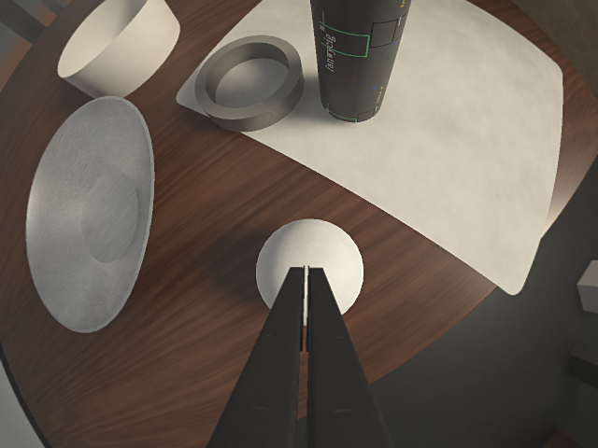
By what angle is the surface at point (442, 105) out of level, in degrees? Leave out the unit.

0

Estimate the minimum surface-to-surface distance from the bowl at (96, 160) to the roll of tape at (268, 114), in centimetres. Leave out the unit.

5.1

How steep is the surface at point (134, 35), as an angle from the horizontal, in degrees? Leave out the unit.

90

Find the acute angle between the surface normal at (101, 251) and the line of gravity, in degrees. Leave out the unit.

0

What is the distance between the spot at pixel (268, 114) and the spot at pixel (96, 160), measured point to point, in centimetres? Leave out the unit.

19.4

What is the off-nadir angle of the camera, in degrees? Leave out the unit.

9

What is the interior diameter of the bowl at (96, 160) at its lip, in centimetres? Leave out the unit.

21.1

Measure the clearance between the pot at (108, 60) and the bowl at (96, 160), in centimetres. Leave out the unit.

4.2

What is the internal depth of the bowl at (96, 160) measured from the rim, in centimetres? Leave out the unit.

5.0

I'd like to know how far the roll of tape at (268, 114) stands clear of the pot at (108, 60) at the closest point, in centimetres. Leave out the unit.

8.9

